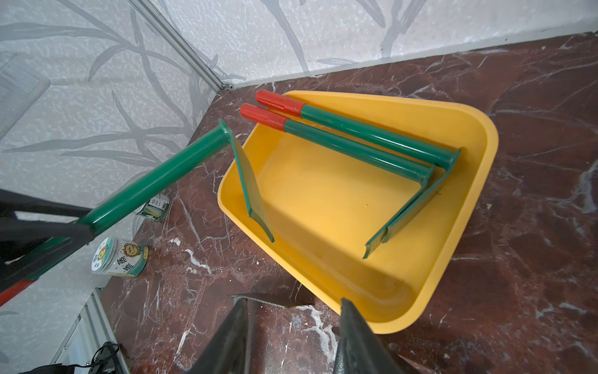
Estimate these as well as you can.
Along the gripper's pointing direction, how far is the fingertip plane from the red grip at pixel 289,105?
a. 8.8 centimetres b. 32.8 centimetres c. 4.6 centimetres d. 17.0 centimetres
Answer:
b. 32.8 centimetres
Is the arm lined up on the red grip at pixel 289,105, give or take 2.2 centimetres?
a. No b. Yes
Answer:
a. No
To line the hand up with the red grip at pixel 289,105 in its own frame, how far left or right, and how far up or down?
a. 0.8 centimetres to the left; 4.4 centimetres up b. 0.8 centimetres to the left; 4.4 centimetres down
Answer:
a. 0.8 centimetres to the left; 4.4 centimetres up
